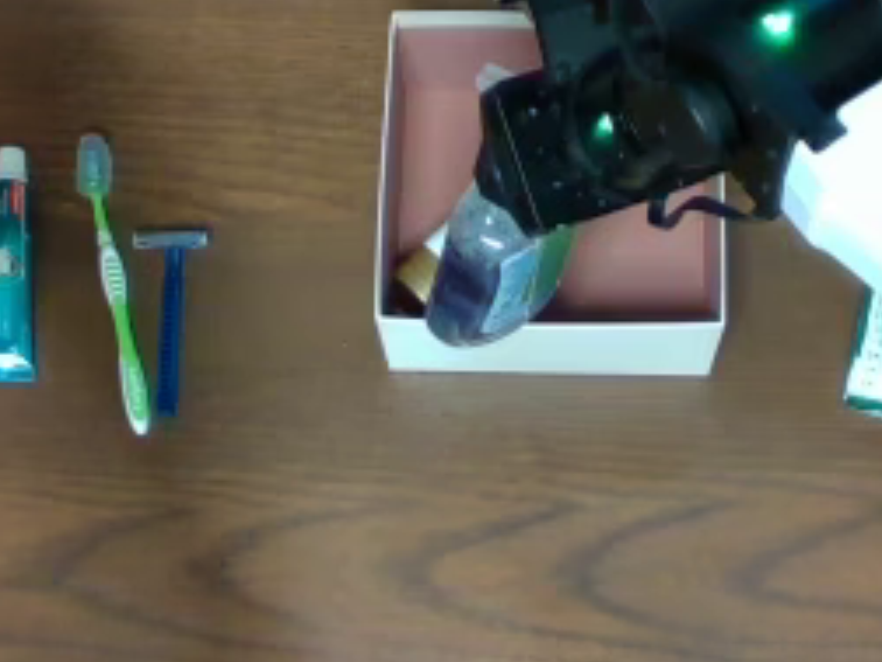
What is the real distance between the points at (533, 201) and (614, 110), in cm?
5.8
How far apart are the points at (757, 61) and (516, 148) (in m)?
0.175
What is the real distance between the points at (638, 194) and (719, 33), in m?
0.178
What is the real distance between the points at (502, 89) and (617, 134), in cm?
5.9
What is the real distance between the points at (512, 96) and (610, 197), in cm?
6.0
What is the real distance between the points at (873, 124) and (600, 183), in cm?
19.3
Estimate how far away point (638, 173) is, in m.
0.644
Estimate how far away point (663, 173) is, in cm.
64.0
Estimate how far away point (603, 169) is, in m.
0.655
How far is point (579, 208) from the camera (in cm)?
66.8
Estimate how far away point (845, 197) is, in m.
0.493
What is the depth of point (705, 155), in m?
0.525
